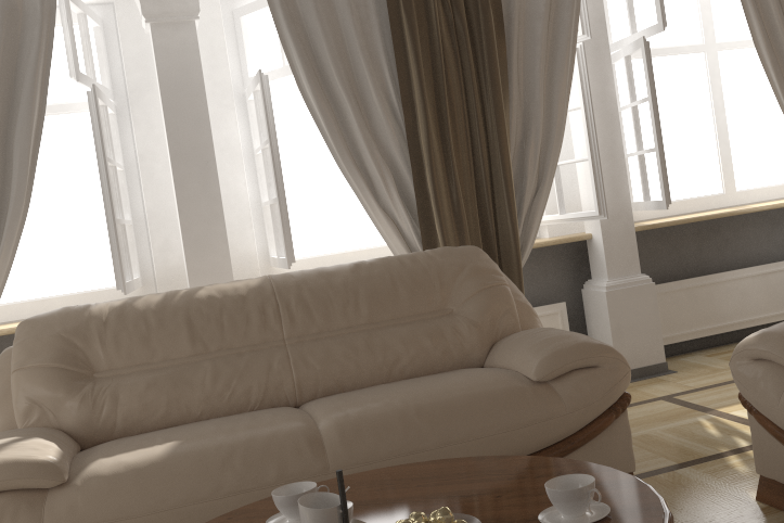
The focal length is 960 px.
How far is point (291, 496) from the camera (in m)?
2.20
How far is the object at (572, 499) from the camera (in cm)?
197.7
